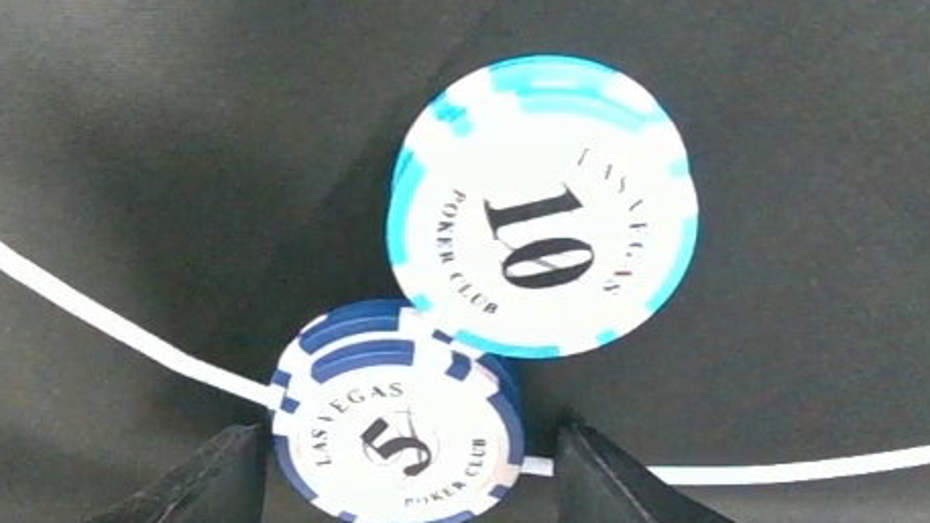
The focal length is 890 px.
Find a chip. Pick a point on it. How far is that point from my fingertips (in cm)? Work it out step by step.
Where the fingertips would meet: at (407, 439), depth ≈ 14.9 cm
Chip: at (546, 200), depth ≈ 11.2 cm
Ahead = object depth − fingertip depth = 11.2 − 14.9 = -3.7 cm
Right of the fingertips ≈ 1.8 cm
Down from the fingertips ≈ -3.5 cm
Total distance = √(ahead² + right² + down²) = √((-3.7)² + 1.8² + (-3.5)²) = 5.4 cm
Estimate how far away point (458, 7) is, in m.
0.11
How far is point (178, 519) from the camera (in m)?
0.10
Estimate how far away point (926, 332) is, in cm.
13.3
